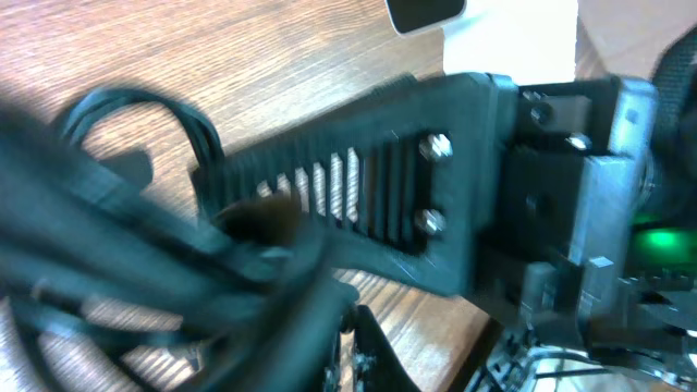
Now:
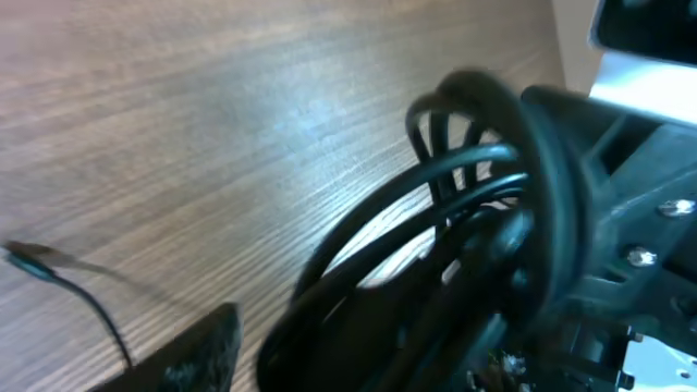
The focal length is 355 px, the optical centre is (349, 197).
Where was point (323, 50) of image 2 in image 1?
[308, 72]
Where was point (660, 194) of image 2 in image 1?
moved
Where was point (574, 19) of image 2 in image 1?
out of view
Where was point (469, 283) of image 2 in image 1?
on the gripper
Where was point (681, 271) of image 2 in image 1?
moved
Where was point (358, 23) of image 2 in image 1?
[337, 40]
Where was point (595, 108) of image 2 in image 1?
moved
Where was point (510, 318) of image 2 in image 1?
on the gripper
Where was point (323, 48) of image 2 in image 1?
[308, 70]
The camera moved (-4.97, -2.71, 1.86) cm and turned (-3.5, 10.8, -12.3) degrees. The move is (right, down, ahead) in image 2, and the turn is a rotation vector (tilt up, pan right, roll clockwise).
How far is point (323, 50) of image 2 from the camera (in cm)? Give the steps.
In image 1: (308, 72)
Lens distortion: small
Without the rotation = (308, 72) rotated by (3.5, -10.8, 12.3) degrees = (269, 29)
Shift in x = 269 - 323 = -54 px
Pixels from centre = 269 - 349 = -80 px
Depth = (focal length * move right - pixels from centre * move ahead) / shift = (355 * (-4.97) - (-80) * 1.86) / (-54) = (-1764.35 - (-148.8)) / (-54) = -1615.55 / (-54) = 29.9 cm
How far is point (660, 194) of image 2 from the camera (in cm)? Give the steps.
In image 1: it moved, so can't triangulate
Depth by eye ≈ 10.5 cm
